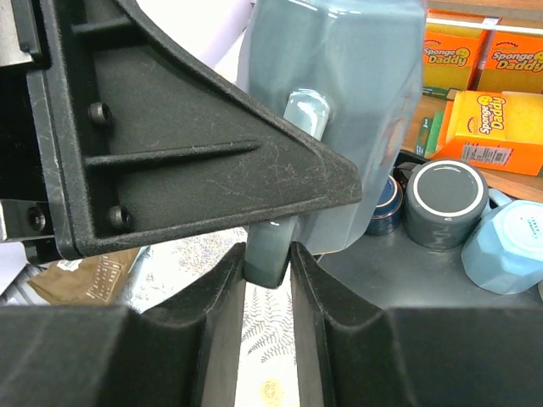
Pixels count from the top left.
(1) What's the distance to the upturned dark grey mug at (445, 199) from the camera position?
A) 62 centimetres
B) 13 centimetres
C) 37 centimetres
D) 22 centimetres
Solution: C
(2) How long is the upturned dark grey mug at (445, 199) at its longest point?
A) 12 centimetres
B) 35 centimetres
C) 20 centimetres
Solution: A
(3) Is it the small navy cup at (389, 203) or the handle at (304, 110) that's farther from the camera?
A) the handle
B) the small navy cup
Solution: B
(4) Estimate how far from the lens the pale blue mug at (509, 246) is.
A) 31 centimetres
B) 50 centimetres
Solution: A
